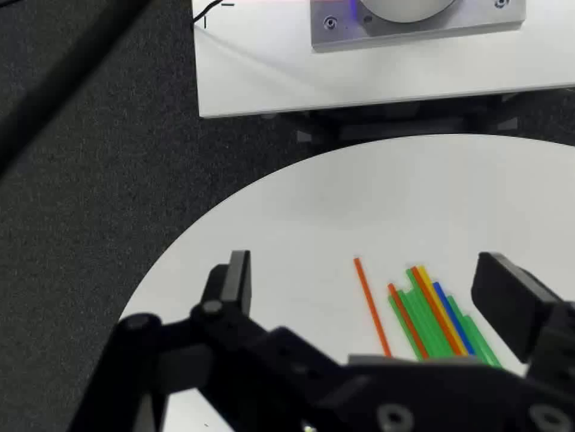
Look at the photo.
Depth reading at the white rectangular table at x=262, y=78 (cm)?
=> 59.0 cm
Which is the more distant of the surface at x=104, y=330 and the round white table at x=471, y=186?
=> the surface at x=104, y=330
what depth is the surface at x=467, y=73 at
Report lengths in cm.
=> 53.3 cm
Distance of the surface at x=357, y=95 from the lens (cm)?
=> 56.5 cm
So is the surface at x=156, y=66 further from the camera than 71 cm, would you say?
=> yes
